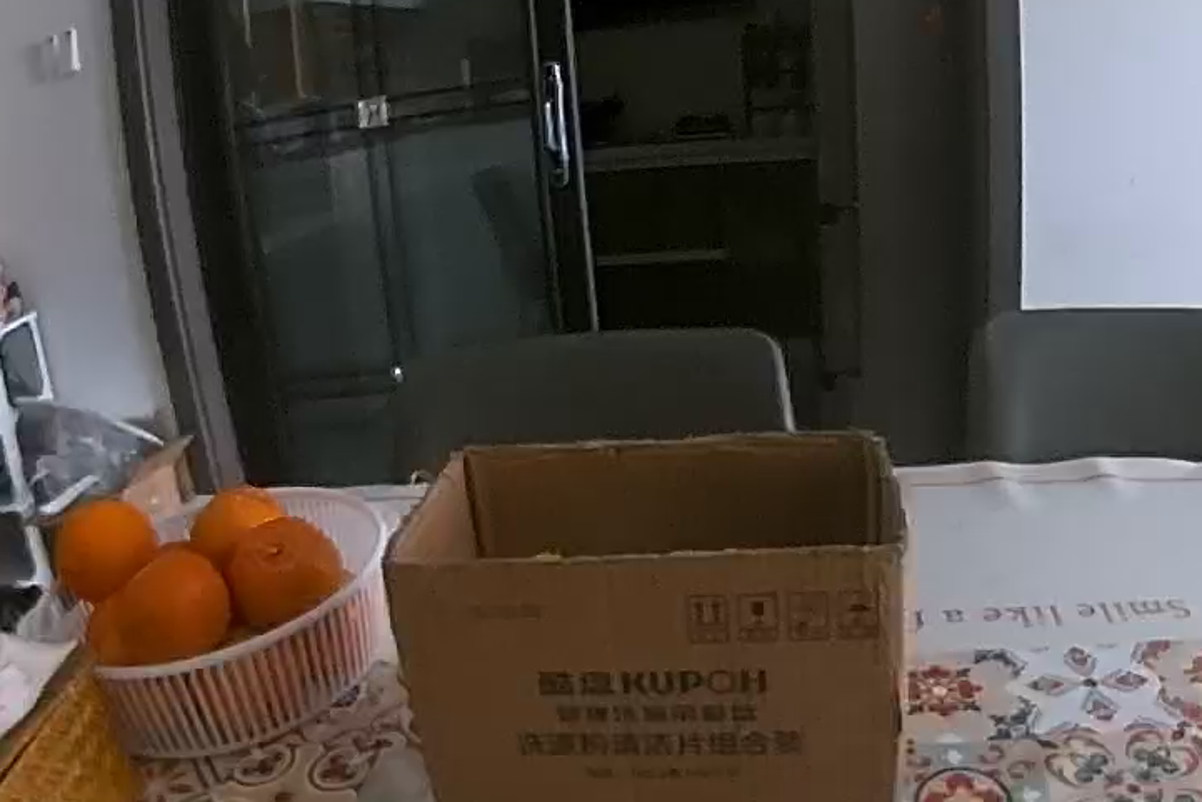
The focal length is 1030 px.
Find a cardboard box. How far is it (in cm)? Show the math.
Pixel: (657, 639)
Edge pixels: (393, 636), (903, 623)
Size in pixels = sqrt((903 - 393)**2 + (636 - 623)**2) = 510 px
True size ~ 22.8 cm
Distance from the camera = focal length * true size / size in pixels = 1030 * 22.8 / 510 = 46.0 cm
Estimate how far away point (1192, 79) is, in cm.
144.8
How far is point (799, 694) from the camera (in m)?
0.453
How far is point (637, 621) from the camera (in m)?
0.439
